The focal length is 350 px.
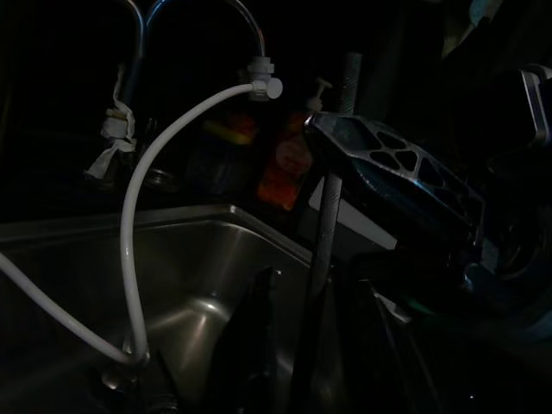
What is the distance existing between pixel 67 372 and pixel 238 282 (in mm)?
277

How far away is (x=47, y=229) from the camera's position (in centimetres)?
37.0

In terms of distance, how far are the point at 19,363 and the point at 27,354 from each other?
0.033 feet

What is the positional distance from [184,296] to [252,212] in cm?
19.4

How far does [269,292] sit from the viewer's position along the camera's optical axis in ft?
0.303

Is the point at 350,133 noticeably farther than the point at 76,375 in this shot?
No

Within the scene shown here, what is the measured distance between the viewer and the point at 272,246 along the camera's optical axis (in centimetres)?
61.6

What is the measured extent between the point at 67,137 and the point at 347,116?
1.457 feet

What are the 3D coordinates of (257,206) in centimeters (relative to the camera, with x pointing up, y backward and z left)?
(0.0, -69.0, 4.6)

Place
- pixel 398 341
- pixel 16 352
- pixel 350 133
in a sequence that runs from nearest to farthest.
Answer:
1. pixel 398 341
2. pixel 350 133
3. pixel 16 352

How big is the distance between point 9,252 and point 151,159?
161 millimetres

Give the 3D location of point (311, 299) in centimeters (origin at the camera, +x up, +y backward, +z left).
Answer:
(-2.6, -9.9, -0.9)

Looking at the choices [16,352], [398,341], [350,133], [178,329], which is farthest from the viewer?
[178,329]

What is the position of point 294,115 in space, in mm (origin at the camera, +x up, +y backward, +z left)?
(175, -667, -26)

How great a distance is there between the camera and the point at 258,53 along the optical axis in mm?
474

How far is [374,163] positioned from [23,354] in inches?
18.24

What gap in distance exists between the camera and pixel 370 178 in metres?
0.101

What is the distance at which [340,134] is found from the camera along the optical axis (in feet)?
0.325

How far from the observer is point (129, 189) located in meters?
0.328

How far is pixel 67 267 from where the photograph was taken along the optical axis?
1.290 feet

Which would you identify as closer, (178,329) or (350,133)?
(350,133)

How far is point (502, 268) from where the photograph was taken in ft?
0.397

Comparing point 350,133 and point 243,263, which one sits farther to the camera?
point 243,263
